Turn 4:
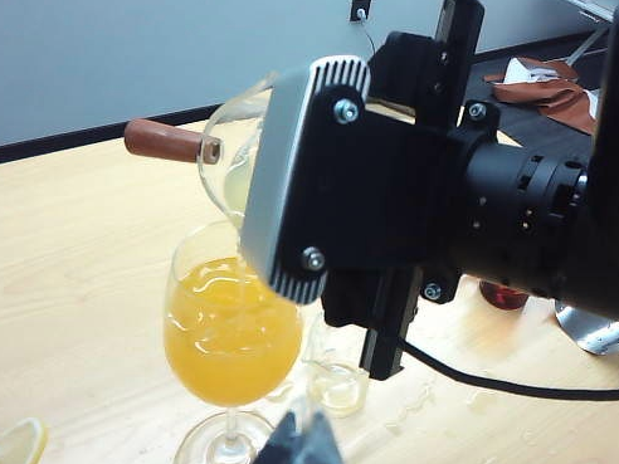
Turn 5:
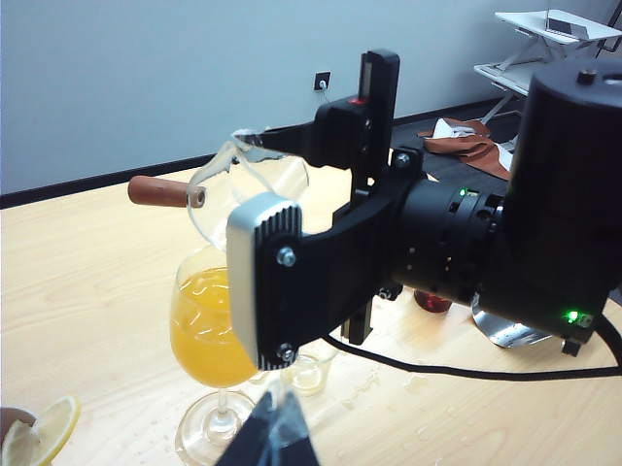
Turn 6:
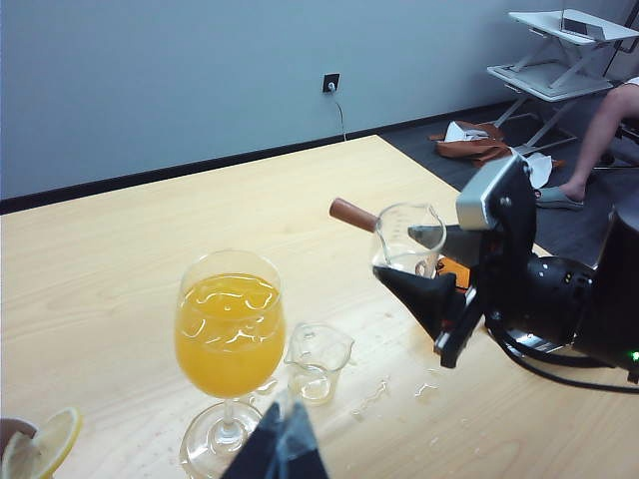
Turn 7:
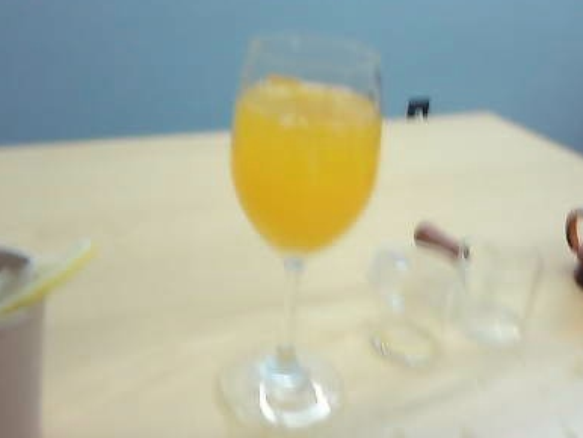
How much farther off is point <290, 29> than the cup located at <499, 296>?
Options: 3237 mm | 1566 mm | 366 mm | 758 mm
1566 mm
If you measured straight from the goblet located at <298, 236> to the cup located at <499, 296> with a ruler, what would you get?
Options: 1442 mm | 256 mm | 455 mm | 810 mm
256 mm
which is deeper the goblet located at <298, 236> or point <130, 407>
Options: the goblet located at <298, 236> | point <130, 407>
point <130, 407>
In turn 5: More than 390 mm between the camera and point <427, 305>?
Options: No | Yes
Yes
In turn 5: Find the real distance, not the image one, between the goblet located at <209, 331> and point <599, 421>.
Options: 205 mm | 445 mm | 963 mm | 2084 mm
445 mm
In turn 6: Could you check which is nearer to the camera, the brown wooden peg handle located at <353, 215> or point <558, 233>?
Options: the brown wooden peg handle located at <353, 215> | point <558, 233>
the brown wooden peg handle located at <353, 215>
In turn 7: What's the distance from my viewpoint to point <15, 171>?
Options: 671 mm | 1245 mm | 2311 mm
671 mm
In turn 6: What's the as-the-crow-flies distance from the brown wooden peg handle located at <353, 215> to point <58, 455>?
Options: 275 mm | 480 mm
275 mm
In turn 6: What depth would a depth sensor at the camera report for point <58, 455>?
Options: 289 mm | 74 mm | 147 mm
289 mm
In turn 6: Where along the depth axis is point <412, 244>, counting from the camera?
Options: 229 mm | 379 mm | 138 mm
379 mm
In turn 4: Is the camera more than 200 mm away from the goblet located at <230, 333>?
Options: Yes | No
Yes
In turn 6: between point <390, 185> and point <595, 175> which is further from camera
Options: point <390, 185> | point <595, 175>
point <595, 175>
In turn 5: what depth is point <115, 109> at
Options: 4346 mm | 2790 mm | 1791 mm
1791 mm
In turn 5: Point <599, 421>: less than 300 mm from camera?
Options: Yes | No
No
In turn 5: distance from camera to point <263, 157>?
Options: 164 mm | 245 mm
245 mm
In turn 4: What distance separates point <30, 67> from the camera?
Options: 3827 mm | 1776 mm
1776 mm
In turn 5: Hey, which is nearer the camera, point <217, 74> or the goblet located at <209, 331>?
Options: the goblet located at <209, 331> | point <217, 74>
the goblet located at <209, 331>
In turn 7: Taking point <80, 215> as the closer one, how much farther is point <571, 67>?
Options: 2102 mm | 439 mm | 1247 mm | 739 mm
2102 mm
